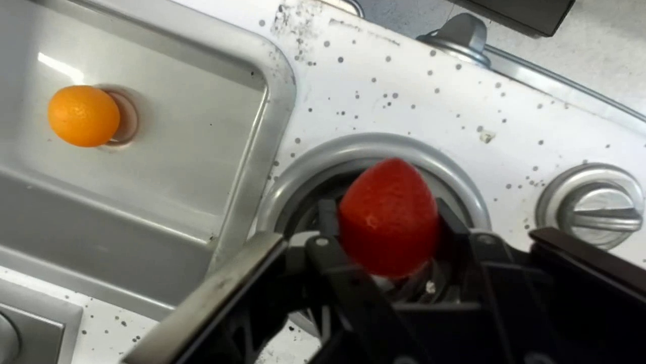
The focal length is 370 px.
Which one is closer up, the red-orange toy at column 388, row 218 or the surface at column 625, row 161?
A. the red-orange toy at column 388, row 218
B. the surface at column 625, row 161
A.
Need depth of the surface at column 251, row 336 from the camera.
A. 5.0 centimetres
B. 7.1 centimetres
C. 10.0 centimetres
C.
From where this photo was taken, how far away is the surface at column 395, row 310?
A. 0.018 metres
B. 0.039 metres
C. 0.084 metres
C.
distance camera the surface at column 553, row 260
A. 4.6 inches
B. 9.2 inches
A.
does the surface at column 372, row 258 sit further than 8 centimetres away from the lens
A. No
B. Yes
B.
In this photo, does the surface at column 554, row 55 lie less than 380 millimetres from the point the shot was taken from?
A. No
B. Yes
A.
